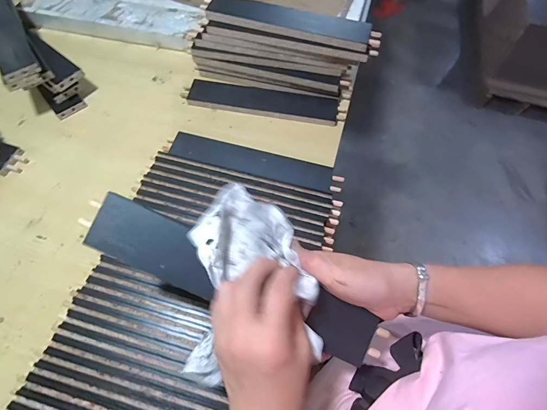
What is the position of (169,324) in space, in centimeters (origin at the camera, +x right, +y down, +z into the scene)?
(-13.4, 15.4, 41.5)

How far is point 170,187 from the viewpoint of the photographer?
49.5cm

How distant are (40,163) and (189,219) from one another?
32.1 centimetres

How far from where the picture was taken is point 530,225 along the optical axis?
4.795 ft

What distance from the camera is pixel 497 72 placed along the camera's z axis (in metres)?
1.630

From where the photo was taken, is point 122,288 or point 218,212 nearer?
point 218,212

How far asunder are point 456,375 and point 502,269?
0.450ft

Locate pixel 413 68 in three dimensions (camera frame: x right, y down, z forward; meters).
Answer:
(0.820, -0.801, 1.883)

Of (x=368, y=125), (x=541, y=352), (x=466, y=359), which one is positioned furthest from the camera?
(x=368, y=125)

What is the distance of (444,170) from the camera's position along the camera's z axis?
1.557m

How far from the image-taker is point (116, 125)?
0.611 metres

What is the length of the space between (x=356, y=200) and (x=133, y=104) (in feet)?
3.688

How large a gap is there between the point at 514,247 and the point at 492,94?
0.827 metres

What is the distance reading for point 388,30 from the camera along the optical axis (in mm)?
1893

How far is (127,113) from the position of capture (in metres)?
0.624

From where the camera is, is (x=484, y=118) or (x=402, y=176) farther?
(x=484, y=118)

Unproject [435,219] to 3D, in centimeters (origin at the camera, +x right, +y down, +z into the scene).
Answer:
(73.4, 6.5, 145.9)

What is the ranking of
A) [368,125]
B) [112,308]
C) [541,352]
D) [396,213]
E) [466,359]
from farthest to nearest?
[368,125] → [396,213] → [112,308] → [466,359] → [541,352]

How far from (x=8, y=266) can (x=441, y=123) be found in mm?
1875

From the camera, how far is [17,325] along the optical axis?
1.499 feet

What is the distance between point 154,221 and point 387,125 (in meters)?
1.598

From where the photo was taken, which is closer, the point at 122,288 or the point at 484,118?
the point at 122,288

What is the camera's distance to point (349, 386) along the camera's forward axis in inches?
13.45
